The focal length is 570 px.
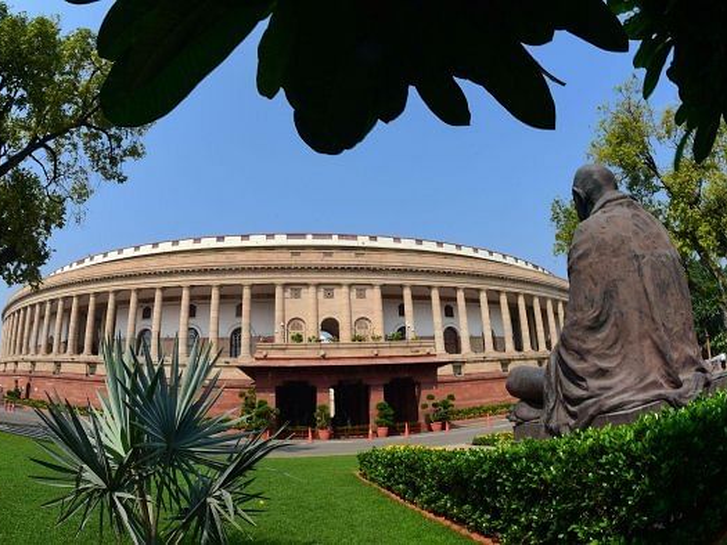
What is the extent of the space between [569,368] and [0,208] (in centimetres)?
2048

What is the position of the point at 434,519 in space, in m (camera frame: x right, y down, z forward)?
(1.05, 3.72, 8.60)

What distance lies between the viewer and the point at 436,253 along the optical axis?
4358cm

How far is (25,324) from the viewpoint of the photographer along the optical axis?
53128mm

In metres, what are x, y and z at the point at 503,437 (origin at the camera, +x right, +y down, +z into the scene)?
(3.74, 4.45, 15.48)

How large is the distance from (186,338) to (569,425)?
35451 mm

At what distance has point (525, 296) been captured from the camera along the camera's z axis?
47951 millimetres

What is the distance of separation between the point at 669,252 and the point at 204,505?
21.0 ft

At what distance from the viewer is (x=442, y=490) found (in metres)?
8.59

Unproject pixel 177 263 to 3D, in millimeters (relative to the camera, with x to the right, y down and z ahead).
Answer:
(-13366, -636, 40136)

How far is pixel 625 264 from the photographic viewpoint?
732 centimetres

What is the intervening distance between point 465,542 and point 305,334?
32.8m

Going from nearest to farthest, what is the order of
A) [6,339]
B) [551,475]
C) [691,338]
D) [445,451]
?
[551,475], [691,338], [445,451], [6,339]

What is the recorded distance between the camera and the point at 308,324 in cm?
3996

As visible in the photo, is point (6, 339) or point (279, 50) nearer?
point (279, 50)

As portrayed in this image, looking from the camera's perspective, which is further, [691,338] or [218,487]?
[691,338]

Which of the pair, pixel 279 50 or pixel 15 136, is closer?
pixel 279 50

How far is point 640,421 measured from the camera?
19.8ft

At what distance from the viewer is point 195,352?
5.05 m

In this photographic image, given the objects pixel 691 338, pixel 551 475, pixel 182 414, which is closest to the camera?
pixel 182 414

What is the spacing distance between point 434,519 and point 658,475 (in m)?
3.94

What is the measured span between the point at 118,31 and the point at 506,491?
6.95 meters

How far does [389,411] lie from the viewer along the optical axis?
2562 cm
